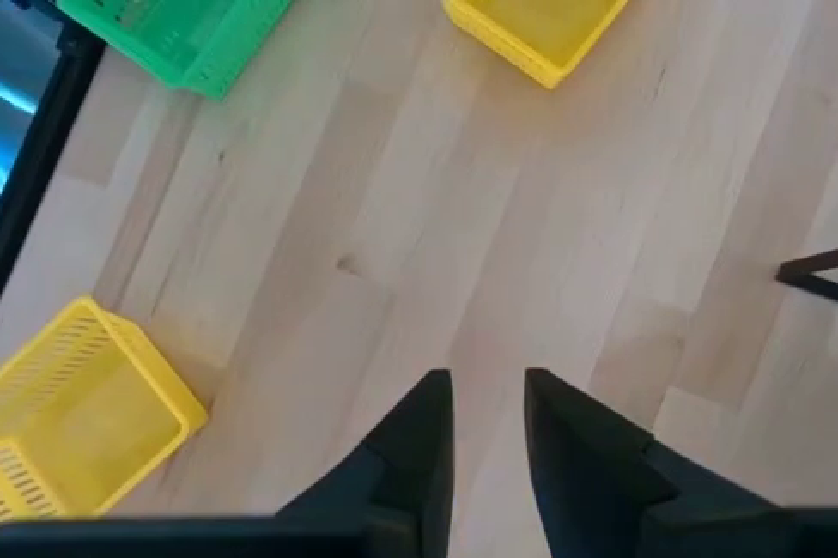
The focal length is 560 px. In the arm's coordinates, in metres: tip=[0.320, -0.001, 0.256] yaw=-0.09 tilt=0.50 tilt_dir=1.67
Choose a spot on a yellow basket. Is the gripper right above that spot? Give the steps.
Yellow basket: pixel (45, 447)
Spot straight below the gripper: (494, 389)
Offset right in the image ≈ -0.317 m
Offset up in the image ≈ -0.044 m
Image right, in the arm's axes = (cos(yaw), sin(yaw)) = (cos(-0.09), sin(-0.09)) = (0.996, -0.090)
Image up, in the arm's axes = (-sin(yaw), cos(yaw)) = (0.090, 0.996)
Move = offset right · image right + offset up · image up = -0.317 · (0.996, -0.090) + (-0.044) · (0.090, 0.996) = (-0.320, -0.015) m
New position = tip + move = (0.320, -0.001) + (-0.320, -0.015) = (0.000, -0.016) m
Length of the move = √((-0.320)² + (-0.015)²) = 0.320 m
Lined up (within 0.02 m)? 0.320 ≥ 0.02, so no
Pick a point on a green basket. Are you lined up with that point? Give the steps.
Green basket: pixel (189, 31)
Spot straight below the gripper: (494, 389)
Offset right in the image ≈ -0.226 m
Offset up in the image ≈ 0.266 m
Image right, in the arm's axes = (cos(yaw), sin(yaw)) = (cos(-0.09), sin(-0.09)) = (0.996, -0.090)
Image up, in the arm's axes = (-sin(yaw), cos(yaw)) = (0.090, 0.996)
Move = offset right · image right + offset up · image up = -0.226 · (0.996, -0.090) + 0.266 · (0.090, 0.996) = (-0.201, 0.285) m
New position = tip + move = (0.320, -0.001) + (-0.201, 0.285) = (0.119, 0.284) m
Length of the move = √((-0.201)² + 0.285²) = 0.349 m
Lined up (within 0.02 m)? 0.349 ≥ 0.02, so no
